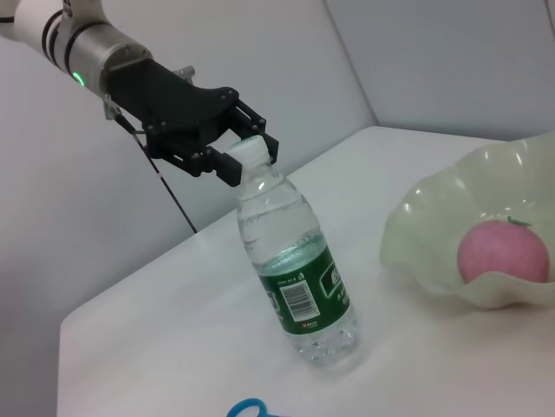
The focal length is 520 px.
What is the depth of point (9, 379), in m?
0.812
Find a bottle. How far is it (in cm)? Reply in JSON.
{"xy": [284, 241], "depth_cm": 38.7}
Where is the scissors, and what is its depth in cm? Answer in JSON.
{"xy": [249, 403], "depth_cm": 43.7}
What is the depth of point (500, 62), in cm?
59.0
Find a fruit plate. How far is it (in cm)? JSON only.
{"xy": [504, 180], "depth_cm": 49.7}
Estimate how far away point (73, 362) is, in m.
0.654
